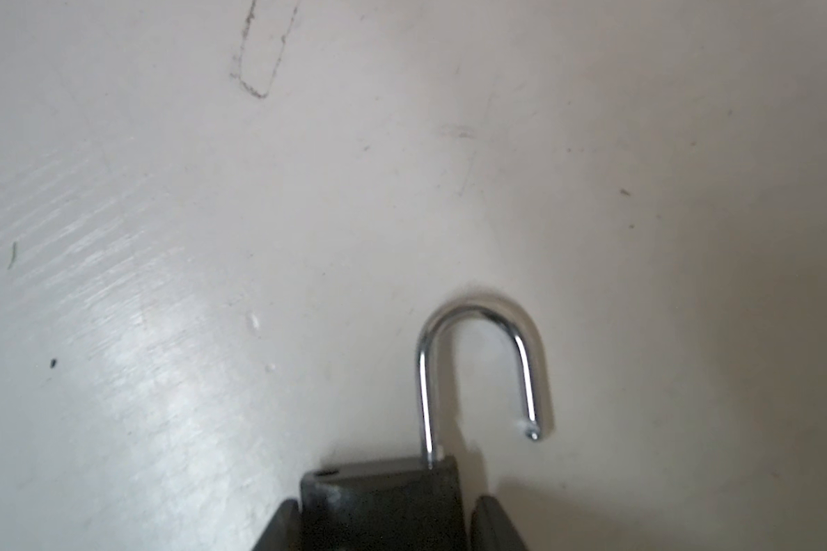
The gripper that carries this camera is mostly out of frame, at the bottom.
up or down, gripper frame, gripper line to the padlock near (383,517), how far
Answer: 0.7 cm up
